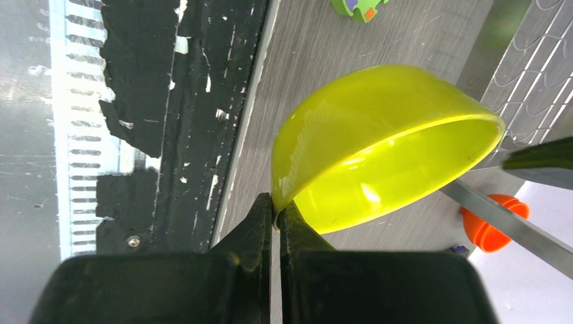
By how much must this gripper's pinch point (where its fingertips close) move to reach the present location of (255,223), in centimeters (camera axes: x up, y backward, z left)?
(-0.2, 4.9, 0.6)

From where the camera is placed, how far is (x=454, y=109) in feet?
0.325

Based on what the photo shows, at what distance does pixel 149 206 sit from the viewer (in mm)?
253

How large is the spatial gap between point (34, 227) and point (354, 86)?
254 mm

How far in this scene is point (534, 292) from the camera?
65.2 cm

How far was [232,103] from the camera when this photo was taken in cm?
24.3

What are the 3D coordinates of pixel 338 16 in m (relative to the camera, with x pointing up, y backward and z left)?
(0.127, -0.246, -0.047)

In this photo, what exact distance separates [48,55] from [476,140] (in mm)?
241

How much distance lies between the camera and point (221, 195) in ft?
0.944

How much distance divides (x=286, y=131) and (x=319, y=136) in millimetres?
22

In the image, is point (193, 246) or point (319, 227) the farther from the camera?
point (193, 246)

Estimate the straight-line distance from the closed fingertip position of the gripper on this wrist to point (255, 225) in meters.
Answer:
0.051

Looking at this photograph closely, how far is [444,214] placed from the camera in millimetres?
547

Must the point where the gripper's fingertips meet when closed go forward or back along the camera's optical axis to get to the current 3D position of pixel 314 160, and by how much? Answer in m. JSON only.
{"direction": "back", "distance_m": 0.042}

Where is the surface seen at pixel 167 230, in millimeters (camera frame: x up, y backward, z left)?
(-62, -277, 110)

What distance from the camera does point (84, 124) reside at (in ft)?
0.652

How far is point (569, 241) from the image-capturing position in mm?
607

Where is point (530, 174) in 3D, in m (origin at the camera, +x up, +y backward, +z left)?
(-0.003, -0.103, -0.088)

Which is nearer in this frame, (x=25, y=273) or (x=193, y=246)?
(x=25, y=273)

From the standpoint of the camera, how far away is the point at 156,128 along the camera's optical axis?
8.76 inches

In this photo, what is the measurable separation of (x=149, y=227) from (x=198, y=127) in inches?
4.13

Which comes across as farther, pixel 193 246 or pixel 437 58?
pixel 437 58

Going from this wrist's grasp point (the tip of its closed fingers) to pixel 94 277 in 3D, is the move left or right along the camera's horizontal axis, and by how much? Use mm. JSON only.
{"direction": "left", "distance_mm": 18}

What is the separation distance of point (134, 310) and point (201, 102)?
0.217 meters

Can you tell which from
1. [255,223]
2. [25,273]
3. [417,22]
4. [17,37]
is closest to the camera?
[255,223]

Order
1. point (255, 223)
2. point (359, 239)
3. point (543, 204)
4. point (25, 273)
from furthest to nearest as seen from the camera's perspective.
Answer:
point (543, 204)
point (359, 239)
point (25, 273)
point (255, 223)

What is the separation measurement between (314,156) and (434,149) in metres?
0.095
